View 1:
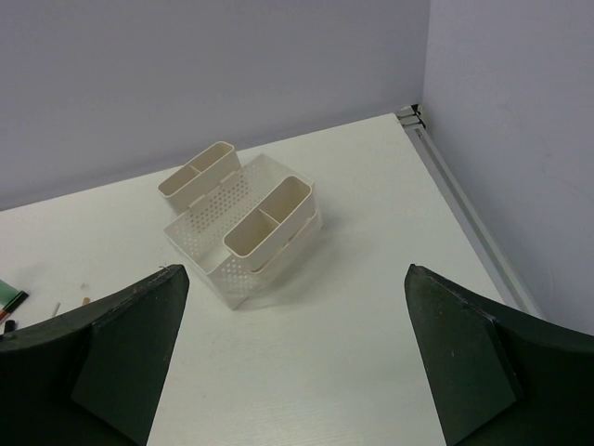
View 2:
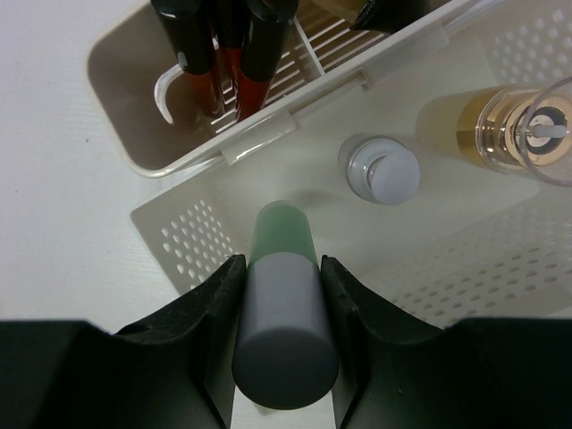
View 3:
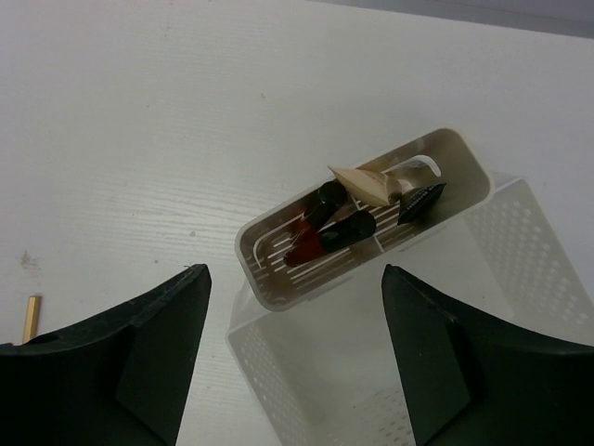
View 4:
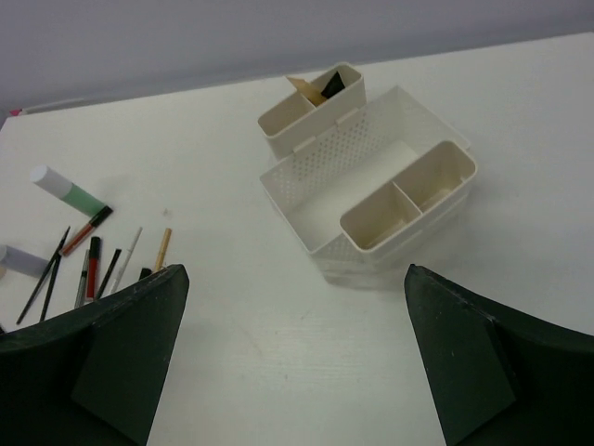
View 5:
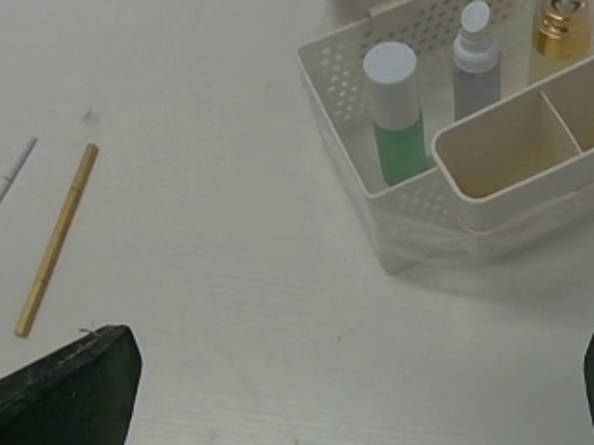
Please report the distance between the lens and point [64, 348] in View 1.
72 mm
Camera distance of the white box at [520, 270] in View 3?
262 mm
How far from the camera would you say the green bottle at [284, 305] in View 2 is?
103 mm
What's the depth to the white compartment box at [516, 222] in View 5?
394 mm
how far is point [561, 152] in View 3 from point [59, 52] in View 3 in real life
445 mm
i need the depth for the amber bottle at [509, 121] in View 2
126 mm
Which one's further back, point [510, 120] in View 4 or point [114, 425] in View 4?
point [510, 120] in View 4
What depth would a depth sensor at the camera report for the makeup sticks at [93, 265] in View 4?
544 mm
